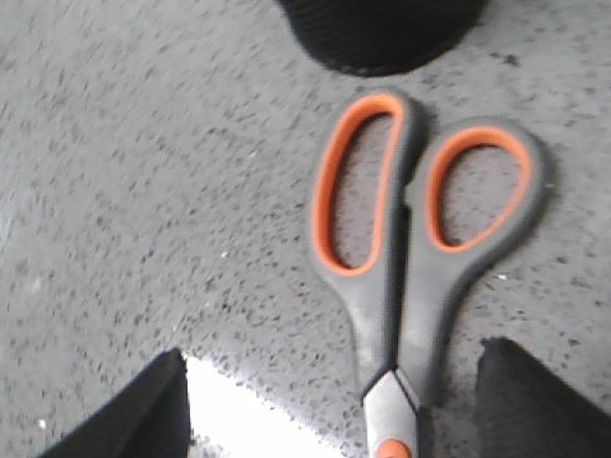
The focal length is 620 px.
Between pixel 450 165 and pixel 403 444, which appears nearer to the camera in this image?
pixel 403 444

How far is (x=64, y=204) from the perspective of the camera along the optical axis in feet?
0.858

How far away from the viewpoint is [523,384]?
0.092 m

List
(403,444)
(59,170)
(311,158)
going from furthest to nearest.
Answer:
1. (59,170)
2. (311,158)
3. (403,444)

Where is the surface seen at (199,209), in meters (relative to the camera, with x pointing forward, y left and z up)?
(0.239, 0.040, 0.007)

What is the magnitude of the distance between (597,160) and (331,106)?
3.74 inches

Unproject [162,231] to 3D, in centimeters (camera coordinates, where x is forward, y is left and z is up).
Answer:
(24.1, 5.4, -0.1)

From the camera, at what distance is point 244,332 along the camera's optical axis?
0.216 metres

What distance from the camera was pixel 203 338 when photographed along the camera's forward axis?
0.221m

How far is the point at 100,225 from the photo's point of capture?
25.2 centimetres

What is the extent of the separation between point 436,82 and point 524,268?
0.075 m

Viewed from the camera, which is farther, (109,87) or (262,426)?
(109,87)

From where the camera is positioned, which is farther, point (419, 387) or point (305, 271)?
point (305, 271)

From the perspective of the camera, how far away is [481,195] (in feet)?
0.663

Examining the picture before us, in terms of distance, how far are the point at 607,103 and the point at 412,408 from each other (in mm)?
115

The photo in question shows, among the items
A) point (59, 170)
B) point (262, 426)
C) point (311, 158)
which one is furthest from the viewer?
point (59, 170)

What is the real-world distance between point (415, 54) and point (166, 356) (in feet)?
0.504

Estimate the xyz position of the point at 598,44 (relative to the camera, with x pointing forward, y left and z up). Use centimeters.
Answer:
(20.6, -9.8, 6.2)

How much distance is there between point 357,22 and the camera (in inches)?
8.16

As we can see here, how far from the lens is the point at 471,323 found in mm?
191

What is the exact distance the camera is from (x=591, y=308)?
180 mm

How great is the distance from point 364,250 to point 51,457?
140 mm

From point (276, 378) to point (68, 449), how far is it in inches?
5.05
